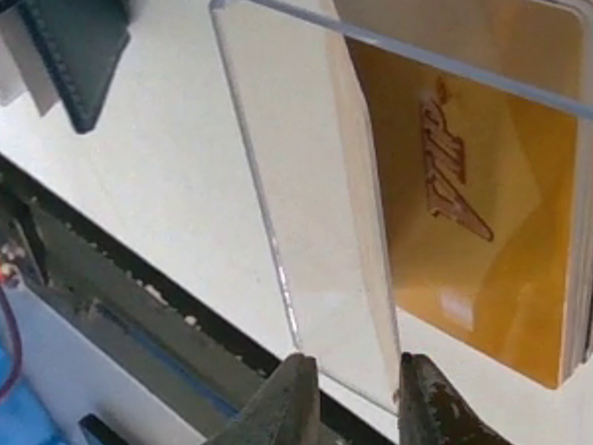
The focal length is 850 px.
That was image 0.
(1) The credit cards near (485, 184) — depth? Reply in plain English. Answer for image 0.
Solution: From where the picture was taken, the credit cards near (485, 184) is about 15.0 cm away.
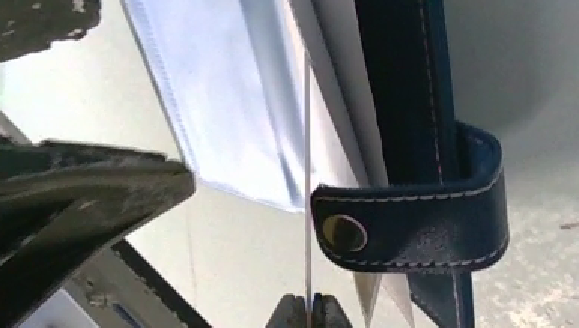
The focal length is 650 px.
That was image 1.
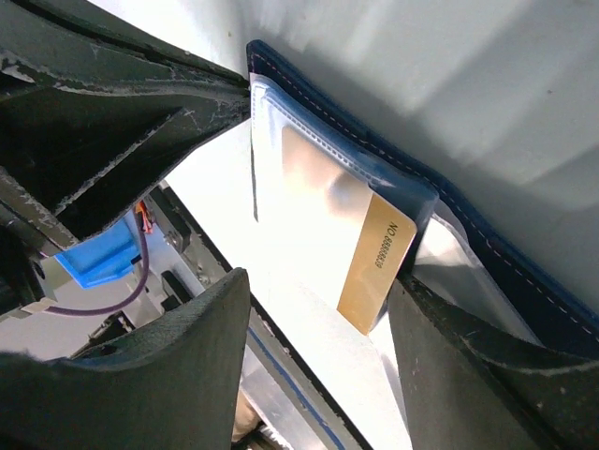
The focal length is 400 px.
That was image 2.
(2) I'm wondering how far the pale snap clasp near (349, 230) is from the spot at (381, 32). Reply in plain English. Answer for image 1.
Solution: The segment joining the spot at (381, 32) and the pale snap clasp near (349, 230) has a length of 4.8 cm.
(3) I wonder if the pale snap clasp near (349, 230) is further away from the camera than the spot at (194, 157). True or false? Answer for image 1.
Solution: False.
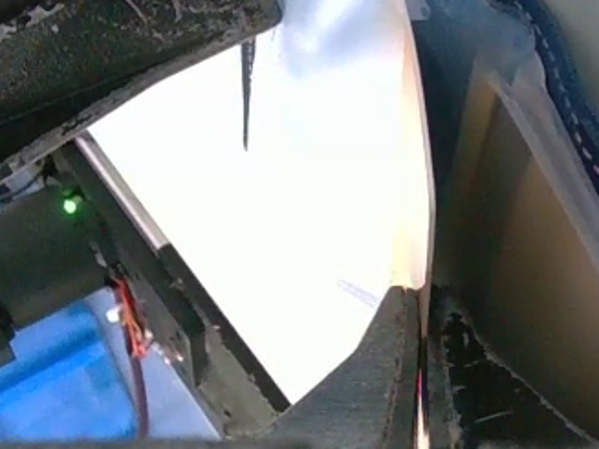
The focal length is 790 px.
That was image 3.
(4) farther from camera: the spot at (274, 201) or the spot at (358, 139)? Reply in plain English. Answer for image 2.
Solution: Out of the spot at (274, 201) and the spot at (358, 139), the one further from the camera is the spot at (274, 201).
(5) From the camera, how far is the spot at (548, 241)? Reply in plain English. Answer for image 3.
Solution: The spot at (548, 241) sits 12.1 cm from the camera.
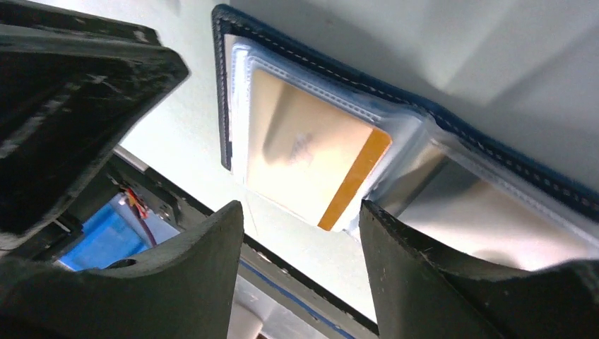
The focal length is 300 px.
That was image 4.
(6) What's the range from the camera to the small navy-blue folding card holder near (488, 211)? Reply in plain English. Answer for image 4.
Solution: The small navy-blue folding card holder near (488, 211) lies at roughly 11.3 cm from the camera.
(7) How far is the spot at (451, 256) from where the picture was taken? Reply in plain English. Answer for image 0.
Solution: The distance between the lens and the spot at (451, 256) is 16.6 cm.
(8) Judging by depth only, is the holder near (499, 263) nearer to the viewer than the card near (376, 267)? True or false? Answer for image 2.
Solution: True.
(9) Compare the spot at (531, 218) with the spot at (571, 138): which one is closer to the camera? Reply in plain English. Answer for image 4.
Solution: Of the spot at (531, 218) and the spot at (571, 138), the lower depth value goes to the spot at (571, 138).
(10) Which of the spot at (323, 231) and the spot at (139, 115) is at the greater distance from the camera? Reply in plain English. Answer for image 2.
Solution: When the spot at (323, 231) and the spot at (139, 115) are compared by camera distance, the farther is the spot at (323, 231).
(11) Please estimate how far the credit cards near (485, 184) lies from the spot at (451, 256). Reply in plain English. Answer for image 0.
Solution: Between the credit cards near (485, 184) and the spot at (451, 256), the distance is 2.1 cm.
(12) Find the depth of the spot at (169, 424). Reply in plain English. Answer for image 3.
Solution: The depth of the spot at (169, 424) is 53.6 cm.
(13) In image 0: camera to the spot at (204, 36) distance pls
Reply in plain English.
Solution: In camera coordinates, the spot at (204, 36) has a depth of 26.8 cm.
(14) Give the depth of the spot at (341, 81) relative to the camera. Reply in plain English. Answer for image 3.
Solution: From where the picture was taken, the spot at (341, 81) is about 16.3 cm away.
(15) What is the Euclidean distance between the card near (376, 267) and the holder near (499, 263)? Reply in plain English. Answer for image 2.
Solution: The distance separating the card near (376, 267) and the holder near (499, 263) is roughly 4.2 cm.
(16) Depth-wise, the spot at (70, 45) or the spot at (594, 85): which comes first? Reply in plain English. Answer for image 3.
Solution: Between the spot at (594, 85) and the spot at (70, 45), the nearer to the camera turns out to be the spot at (594, 85).
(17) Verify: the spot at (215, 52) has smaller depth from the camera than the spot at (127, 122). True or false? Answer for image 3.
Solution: True.
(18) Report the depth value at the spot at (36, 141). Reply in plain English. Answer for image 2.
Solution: The spot at (36, 141) appears at a camera distance of 10.8 cm.
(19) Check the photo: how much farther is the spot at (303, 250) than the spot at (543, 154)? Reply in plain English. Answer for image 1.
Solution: The difference in camera distance, the spot at (303, 250) minus the spot at (543, 154), is 9.2 cm.
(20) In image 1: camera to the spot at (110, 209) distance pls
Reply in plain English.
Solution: The spot at (110, 209) appears at a camera distance of 15.5 cm.
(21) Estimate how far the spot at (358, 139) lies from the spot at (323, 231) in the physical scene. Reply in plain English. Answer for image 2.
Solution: Straight-line distance, the spot at (323, 231) to the spot at (358, 139): 4.1 cm.
